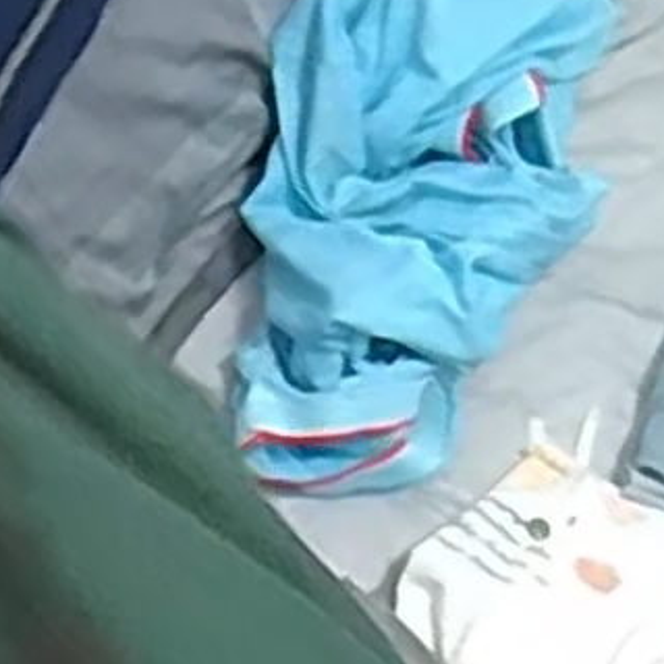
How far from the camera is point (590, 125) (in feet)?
3.277

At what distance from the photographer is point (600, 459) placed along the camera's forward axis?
863 mm

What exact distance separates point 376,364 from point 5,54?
10.03 inches

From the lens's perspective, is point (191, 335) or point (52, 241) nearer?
point (52, 241)

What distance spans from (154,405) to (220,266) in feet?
1.695

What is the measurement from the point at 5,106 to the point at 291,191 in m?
0.227

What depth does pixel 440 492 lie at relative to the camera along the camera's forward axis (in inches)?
33.05

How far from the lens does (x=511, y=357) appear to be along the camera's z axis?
2.974 feet

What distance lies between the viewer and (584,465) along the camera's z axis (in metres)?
0.861

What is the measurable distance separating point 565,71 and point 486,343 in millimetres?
223

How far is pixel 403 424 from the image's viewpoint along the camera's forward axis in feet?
2.751

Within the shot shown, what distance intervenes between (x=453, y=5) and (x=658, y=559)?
0.331m

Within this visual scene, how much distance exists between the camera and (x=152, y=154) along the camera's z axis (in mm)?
857

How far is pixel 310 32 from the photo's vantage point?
89.4 centimetres

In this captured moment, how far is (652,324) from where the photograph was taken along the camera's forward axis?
0.922m

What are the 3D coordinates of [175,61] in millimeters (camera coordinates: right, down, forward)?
(-86, -148, 873)

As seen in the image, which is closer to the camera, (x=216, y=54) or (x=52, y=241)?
(x=52, y=241)

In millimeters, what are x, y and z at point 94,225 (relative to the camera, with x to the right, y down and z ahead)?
(-123, -55, 822)

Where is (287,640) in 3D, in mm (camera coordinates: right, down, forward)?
(-9, 61, 315)

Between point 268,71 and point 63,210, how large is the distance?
0.550 feet
